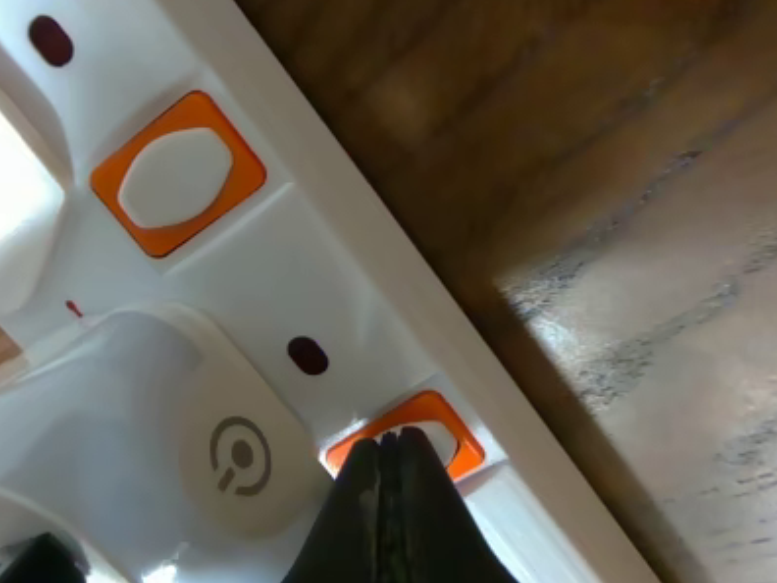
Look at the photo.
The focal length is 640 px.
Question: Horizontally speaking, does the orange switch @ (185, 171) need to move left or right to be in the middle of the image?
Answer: Right.

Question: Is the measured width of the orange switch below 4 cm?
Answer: Yes.

